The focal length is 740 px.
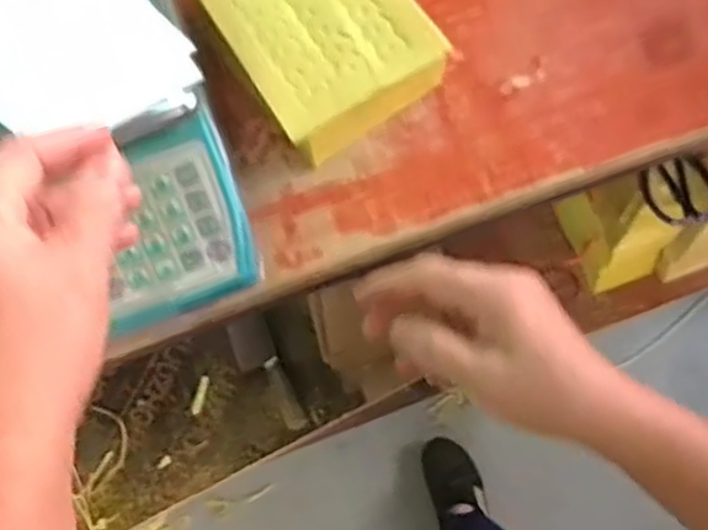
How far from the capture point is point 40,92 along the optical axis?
0.496 meters

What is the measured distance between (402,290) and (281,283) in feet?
0.565

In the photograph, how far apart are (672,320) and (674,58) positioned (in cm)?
91.8

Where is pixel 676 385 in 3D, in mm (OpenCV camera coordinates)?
(617, 230, 1335)

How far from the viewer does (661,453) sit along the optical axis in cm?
34.1

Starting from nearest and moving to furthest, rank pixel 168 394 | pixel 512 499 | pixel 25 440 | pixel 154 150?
pixel 25 440 < pixel 154 150 < pixel 168 394 < pixel 512 499

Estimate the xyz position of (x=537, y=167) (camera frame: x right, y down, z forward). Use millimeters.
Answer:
(138, -71, 549)

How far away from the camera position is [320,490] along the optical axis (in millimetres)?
1324

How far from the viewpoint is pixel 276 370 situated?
105.0cm

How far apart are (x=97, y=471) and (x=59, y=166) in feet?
2.669

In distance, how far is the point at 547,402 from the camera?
1.126 ft

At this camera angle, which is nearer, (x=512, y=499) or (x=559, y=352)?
(x=559, y=352)

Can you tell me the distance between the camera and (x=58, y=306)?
0.303m

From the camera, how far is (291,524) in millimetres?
1324

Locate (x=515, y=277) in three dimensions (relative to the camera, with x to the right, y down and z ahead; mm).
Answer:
(81, 7, 362)

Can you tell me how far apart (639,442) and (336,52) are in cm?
33.0

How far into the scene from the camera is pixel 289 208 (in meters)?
0.560

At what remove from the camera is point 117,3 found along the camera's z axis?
1.691 ft

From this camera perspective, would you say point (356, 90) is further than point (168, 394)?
No

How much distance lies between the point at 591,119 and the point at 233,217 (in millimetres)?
274

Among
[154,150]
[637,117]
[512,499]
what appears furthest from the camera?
[512,499]

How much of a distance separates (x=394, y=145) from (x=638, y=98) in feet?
0.623

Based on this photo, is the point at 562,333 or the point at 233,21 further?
the point at 233,21
